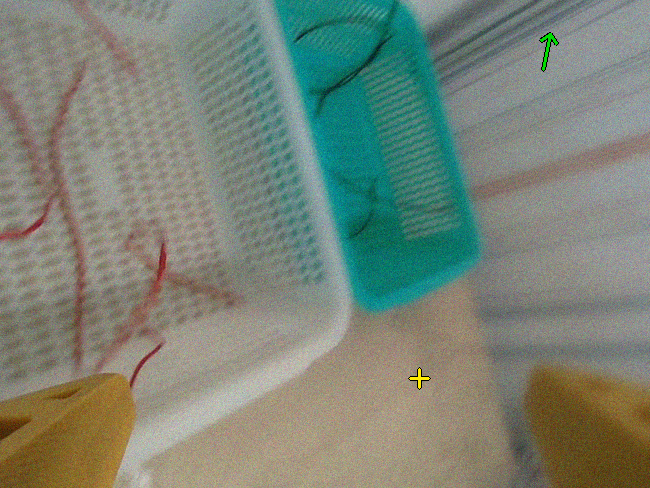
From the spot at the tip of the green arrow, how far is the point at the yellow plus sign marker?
56.4 centimeters.
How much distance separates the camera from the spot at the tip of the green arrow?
61.2 centimeters.
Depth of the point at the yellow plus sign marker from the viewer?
54.2 centimeters.
